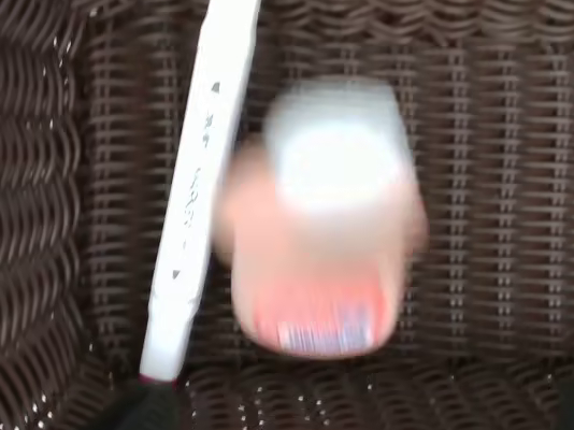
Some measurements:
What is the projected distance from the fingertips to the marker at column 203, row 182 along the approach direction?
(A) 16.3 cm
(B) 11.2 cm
B
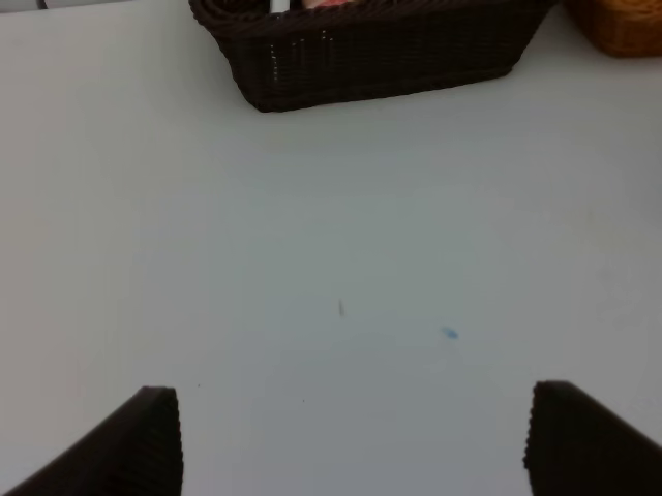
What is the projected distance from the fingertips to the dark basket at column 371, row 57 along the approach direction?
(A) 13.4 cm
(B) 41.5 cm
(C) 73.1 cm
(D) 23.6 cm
B
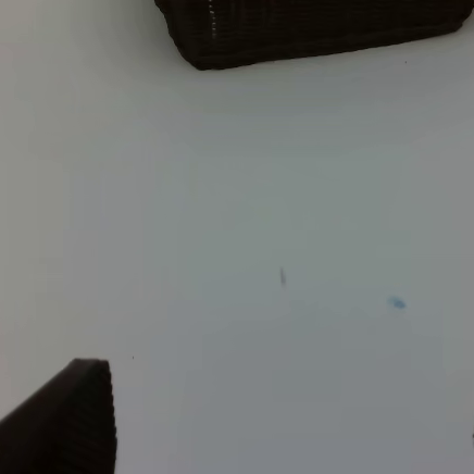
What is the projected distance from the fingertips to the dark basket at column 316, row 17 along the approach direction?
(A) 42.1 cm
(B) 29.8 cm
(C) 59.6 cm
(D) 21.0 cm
A
